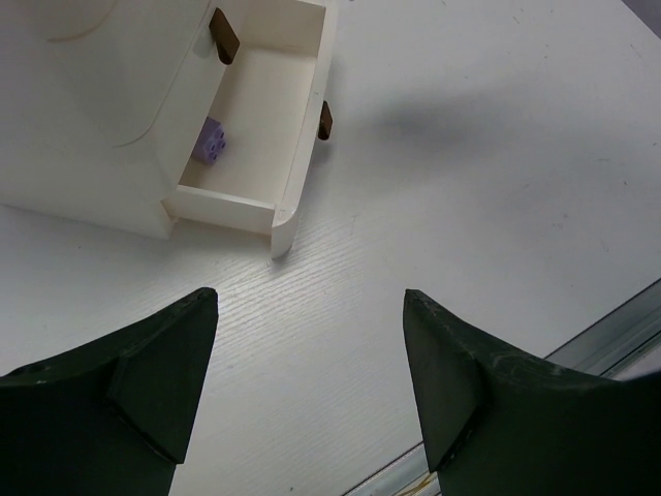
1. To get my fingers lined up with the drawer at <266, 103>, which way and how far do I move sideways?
left by 0.059 metres
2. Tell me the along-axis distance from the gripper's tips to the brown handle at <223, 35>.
~0.244 metres
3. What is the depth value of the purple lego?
~0.383 metres
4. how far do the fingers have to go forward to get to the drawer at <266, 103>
~0.329 metres
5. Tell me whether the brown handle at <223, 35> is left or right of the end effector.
left
